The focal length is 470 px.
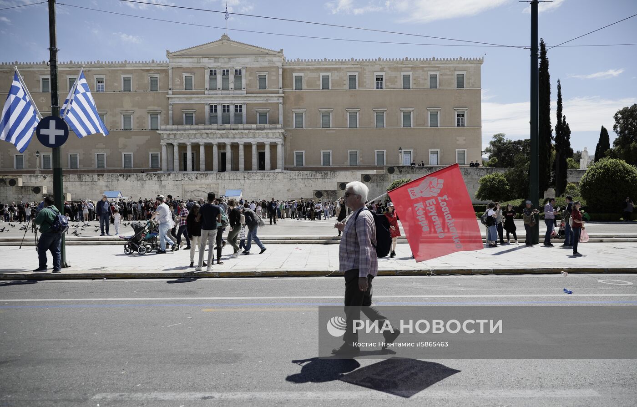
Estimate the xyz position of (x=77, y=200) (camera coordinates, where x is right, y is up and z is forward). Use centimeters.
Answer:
(-2217, 31, 4300)

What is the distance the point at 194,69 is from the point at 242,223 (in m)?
45.8

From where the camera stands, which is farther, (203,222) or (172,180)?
(172,180)

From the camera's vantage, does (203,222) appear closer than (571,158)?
Yes

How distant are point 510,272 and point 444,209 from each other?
4.71 m

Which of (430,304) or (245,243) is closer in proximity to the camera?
(430,304)

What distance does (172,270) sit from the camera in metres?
9.92

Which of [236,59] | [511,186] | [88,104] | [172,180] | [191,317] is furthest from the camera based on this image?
[236,59]

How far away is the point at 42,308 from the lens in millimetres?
6582

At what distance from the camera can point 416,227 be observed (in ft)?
18.6

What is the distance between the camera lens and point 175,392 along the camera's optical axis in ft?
12.0

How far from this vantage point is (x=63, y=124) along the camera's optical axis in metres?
10.1

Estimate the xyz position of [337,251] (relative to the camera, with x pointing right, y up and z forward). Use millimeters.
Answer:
(548, -1393, 13562)

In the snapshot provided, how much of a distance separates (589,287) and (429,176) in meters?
4.18

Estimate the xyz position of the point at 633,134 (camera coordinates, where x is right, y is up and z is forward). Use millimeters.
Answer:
(34809, 7665, 51625)

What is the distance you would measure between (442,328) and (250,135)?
48.3 meters

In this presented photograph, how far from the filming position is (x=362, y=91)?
181 ft

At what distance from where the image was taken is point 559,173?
1542 inches

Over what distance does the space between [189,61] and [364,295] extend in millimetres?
54034

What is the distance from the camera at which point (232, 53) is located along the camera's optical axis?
5369 centimetres

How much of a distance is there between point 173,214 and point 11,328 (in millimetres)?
21033

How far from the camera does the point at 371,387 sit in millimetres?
3754

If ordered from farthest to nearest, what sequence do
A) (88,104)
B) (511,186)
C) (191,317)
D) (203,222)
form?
(511,186), (88,104), (203,222), (191,317)
